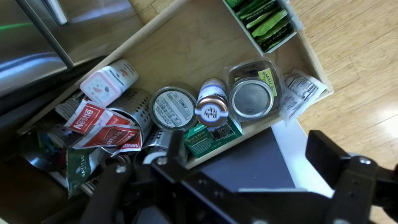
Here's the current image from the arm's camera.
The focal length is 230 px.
distance the drawer @ (x=186, y=47) to the big round tin @ (x=174, y=108) - 15 cm.
width of the pink-topped box @ (x=107, y=82) - 6 cm.
the silver-lidded jar @ (x=251, y=98) camera depth - 45 cm.
